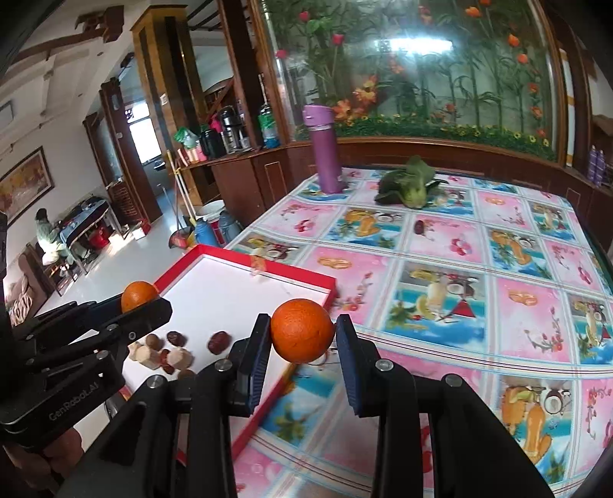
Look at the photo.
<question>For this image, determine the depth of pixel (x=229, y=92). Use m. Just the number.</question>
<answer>1.569</answer>
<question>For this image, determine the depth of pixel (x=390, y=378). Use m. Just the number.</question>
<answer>0.068</answer>
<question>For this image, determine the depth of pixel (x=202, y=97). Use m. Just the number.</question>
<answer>1.684</answer>
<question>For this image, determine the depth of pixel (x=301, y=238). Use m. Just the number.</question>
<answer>0.424</answer>
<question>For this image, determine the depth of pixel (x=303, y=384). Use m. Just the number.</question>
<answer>0.210</answer>
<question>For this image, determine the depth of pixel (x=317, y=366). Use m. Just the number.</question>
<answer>0.223</answer>
